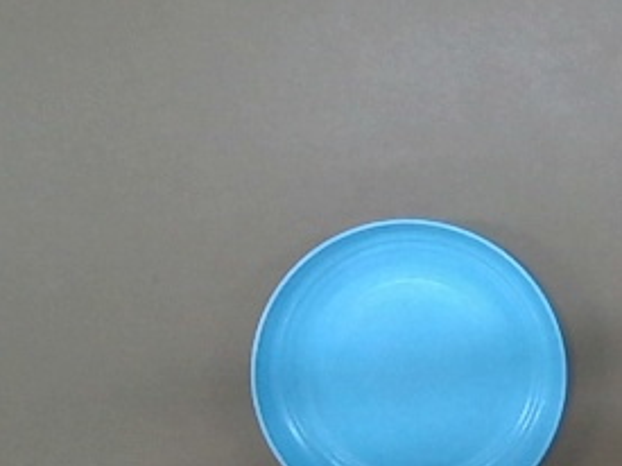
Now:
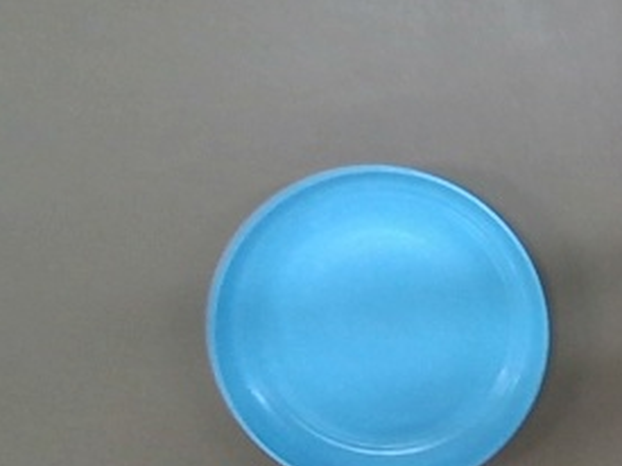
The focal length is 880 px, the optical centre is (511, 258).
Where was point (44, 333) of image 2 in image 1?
[97, 369]
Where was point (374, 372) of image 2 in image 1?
[403, 411]
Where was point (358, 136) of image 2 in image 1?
[395, 192]
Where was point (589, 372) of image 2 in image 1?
[604, 415]
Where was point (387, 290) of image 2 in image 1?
[418, 335]
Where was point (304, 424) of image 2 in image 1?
[336, 459]
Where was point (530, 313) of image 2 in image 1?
[550, 358]
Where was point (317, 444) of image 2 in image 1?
out of view
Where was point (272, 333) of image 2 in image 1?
[309, 373]
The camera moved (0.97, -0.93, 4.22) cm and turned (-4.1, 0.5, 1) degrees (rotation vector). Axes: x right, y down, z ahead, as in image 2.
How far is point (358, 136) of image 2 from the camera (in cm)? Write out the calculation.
Match in image 1: (395, 192)
Lens distortion: small
Without the rotation = (395, 192) rotated by (4.1, -0.5, -1) degrees = (385, 130)
Disparity in x = 385 - 358 = 27 px
Pixels from centre = 385 - 511 = -126 px
Depth = (focal length * move right - pixels from centre * move ahead) / disparity = (880 * 0.97 - (-126) * 4.22) / 27 = (853.6 - (-531.72)) / 27 = 1385.32 / 27 = 51.3 cm
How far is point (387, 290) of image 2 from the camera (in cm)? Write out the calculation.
Match in image 1: (418, 335)
Lens distortion: small
Without the rotation = (418, 335) rotated by (4.1, -0.5, -1) degrees = (411, 274)
Disparity in x = 411 - 387 = 24 px
Pixels from centre = 411 - 511 = -100 px
Depth = (focal length * move right - pixels from centre * move ahead) / disparity = (880 * 0.97 - (-100) * 4.22) / 24 = (853.6 - (-422)) / 24 = 1275.6 / 24 = 53.1 cm
